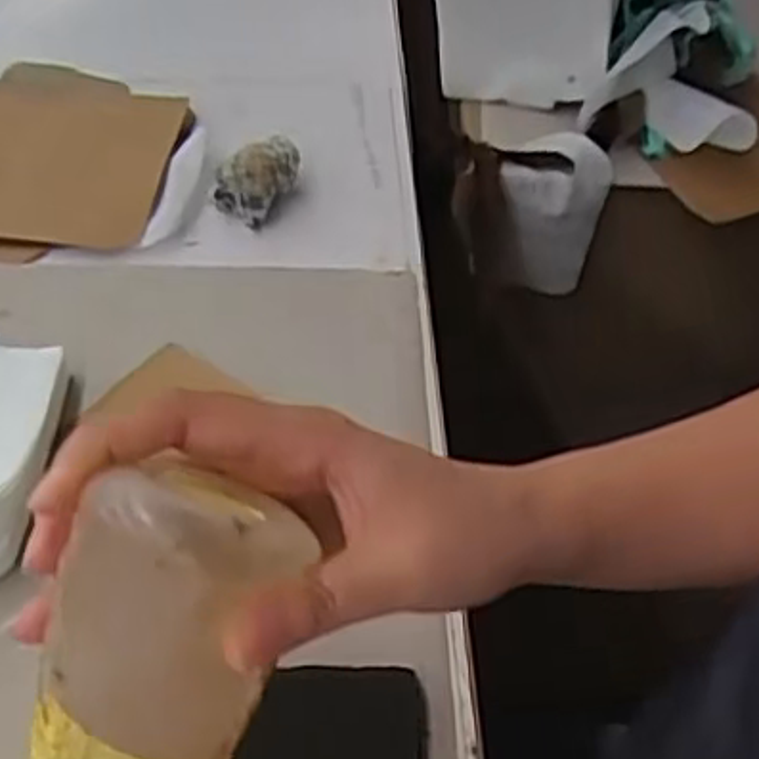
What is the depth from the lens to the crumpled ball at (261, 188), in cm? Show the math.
Opposite edges: (290, 139), (222, 213)
Physical span across the line of sight ≈ 5.6 cm
Span in the image = √((290 - 222)² + (213 - 139)²) = 100 px
Focal length ≈ 1080 px
Depth = focal length · physical span / span in the image = 1080 · 5.6 / 100 = 60.5 cm
